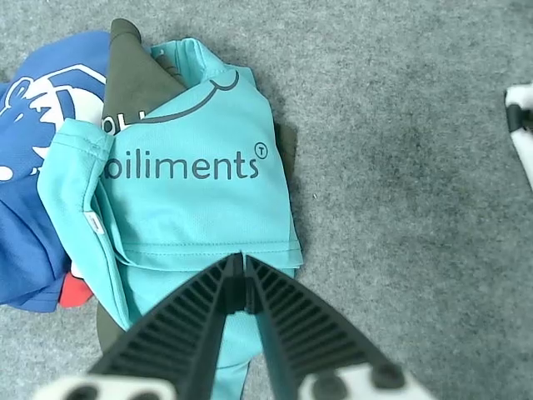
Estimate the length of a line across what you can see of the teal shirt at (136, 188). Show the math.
Physical size ≈ 15.6 cm
Opposite edges: (50, 217), (275, 144)
Size in the image = √((275 − 50)² + (217 − 144)²) = 237 px
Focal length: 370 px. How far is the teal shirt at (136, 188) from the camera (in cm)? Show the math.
Distance from the camera = focal length × physical size / size in the image = 370 × 15.6 / 237 = 24.4 cm
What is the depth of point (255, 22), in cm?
31.4
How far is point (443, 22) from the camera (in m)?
0.294
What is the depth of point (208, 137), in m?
0.244
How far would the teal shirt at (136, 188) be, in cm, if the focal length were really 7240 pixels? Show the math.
Distance from the camera = focal length × physical size / size in the image = 7240 × 15.6 / 237 = 476.6 cm
